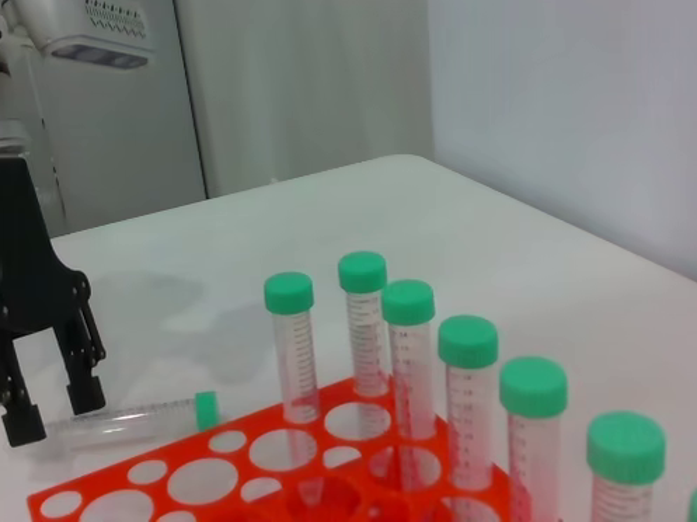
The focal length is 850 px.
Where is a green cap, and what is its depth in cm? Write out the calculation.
Position in the image: (624, 444)
Edge pixels: (626, 413), (626, 484)
Span in pixels = 484 − 413 = 71 px
Actual span ≈ 2.0 cm
Depth = focal length × actual span ÷ span in pixels = 850 × 2.0 ÷ 71 = 23.9 cm
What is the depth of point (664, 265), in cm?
60.7
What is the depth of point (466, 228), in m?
0.690
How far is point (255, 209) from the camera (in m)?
0.784
